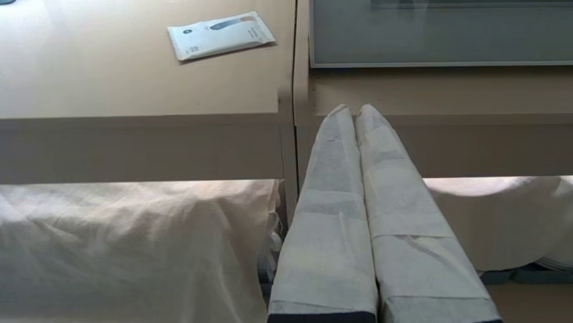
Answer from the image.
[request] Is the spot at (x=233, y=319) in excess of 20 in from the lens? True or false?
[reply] True.
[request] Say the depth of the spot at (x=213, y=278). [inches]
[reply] Approx. 30.3 in.
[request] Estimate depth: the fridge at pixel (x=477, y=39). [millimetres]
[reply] Approx. 455 mm.
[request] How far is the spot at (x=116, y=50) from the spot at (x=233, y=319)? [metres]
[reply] Approx. 0.484 m.
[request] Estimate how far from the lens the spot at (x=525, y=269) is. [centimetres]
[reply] Approx. 80.6 cm.
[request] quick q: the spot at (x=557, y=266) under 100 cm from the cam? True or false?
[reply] True.
